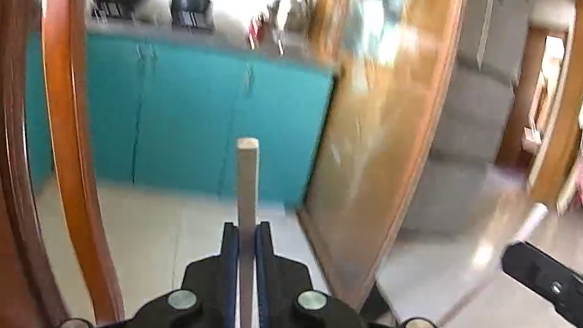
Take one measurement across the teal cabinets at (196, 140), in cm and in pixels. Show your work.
Actual size ~ 68.2 cm
Endpoints: (189, 192), (211, 46)
Apparent size = sqrt((211 - 189)**2 + (192 - 46)**2) = 148 px
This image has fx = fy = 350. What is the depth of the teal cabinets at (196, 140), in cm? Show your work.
Distance = focal length * actual size / apparent size = 350 * 68.2 / 148 = 161.3 cm
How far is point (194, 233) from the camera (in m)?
1.462
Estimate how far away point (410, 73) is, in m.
0.995
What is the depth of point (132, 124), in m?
1.489
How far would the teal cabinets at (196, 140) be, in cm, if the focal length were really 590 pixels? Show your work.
Distance = focal length * actual size / apparent size = 590 * 68.2 / 148 = 271.9 cm
